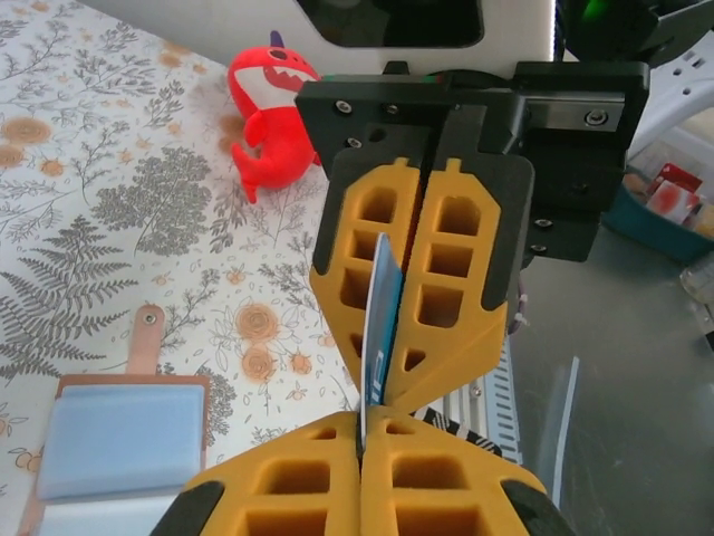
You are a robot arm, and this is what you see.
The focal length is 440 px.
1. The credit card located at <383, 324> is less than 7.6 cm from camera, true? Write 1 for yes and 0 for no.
0
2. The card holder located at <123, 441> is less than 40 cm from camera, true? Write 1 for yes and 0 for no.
1
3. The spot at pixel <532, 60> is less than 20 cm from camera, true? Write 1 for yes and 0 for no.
1
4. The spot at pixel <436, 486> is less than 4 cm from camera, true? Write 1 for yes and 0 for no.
0
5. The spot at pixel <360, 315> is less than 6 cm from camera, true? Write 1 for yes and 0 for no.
0
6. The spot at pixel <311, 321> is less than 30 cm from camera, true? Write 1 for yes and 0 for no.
0
